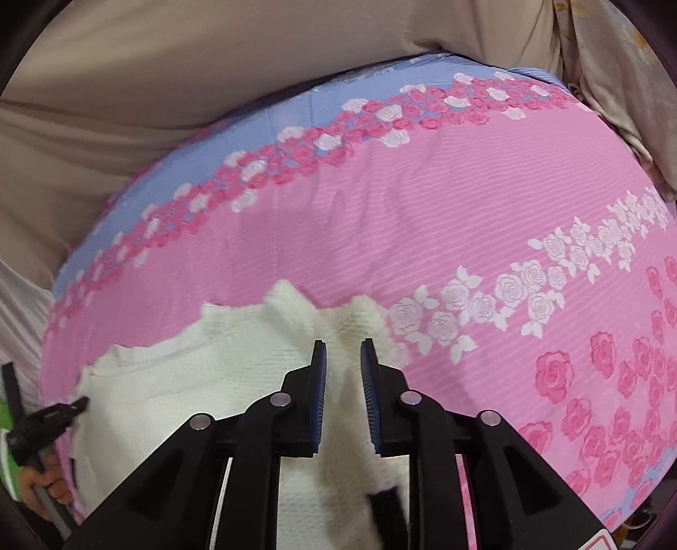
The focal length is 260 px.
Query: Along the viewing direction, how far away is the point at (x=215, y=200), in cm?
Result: 29.2 cm
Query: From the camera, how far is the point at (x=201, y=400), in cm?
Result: 16.9 cm
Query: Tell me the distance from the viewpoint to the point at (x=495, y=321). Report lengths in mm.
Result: 144 mm
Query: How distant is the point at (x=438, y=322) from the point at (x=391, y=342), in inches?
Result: 1.3 in
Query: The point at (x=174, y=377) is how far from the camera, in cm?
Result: 18.4 cm
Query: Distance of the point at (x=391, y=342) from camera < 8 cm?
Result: no
